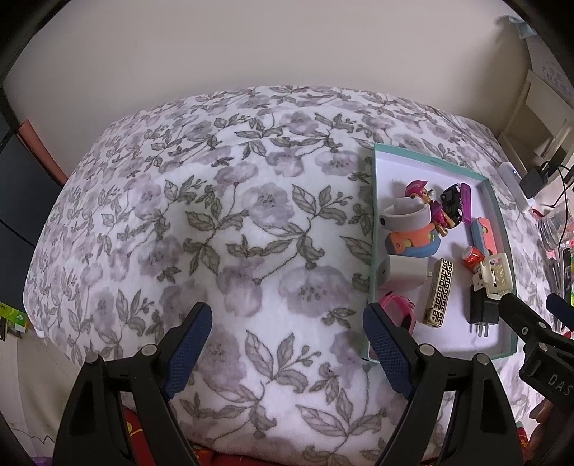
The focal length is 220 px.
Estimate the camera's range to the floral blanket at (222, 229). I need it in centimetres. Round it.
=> 27 centimetres
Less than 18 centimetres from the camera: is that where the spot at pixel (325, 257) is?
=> No
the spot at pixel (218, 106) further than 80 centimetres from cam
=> No
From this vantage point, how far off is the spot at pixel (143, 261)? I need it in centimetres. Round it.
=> 26 centimetres
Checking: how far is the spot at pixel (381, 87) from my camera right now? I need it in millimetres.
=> 397 millimetres
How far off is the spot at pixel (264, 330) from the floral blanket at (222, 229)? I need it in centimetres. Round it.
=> 13 centimetres
